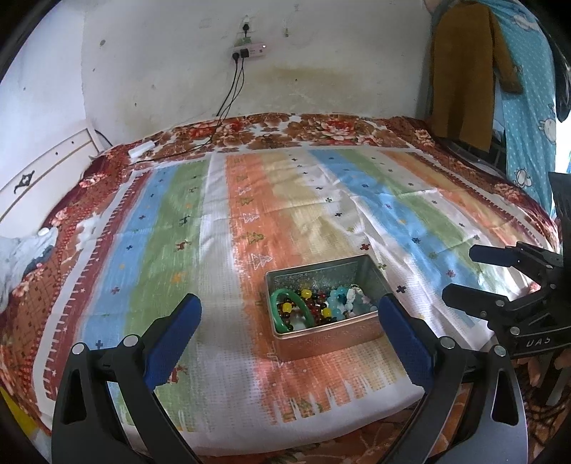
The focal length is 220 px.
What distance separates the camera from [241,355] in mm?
229

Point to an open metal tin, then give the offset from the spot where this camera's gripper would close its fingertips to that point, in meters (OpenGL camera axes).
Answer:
(368, 270), offset (0.105, -0.011, -0.147)

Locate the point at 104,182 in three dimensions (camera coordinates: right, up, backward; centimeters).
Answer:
(-74.1, 21.2, -62.4)

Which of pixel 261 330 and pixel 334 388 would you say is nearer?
pixel 334 388

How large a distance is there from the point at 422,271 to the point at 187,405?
16.09 inches

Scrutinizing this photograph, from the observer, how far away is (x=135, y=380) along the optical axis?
0.046 meters

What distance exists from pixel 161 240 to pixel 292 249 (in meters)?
0.266

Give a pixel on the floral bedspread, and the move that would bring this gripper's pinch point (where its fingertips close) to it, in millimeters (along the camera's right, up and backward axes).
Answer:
(321, 129), offset (159, 558, -849)

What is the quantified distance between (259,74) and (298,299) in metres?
1.092

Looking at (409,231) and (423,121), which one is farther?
(423,121)

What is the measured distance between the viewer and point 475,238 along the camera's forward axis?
40.5 centimetres

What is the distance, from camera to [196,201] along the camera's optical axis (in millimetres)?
515

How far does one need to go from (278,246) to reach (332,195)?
22.2cm

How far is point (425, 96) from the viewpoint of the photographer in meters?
1.056

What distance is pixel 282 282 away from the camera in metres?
0.273

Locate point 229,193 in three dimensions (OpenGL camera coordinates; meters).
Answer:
(-0.154, 0.108, -0.546)

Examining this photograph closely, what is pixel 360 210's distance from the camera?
0.478m

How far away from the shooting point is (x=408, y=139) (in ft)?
3.313

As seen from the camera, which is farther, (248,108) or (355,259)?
(248,108)

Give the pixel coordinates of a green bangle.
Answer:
[286, 298]
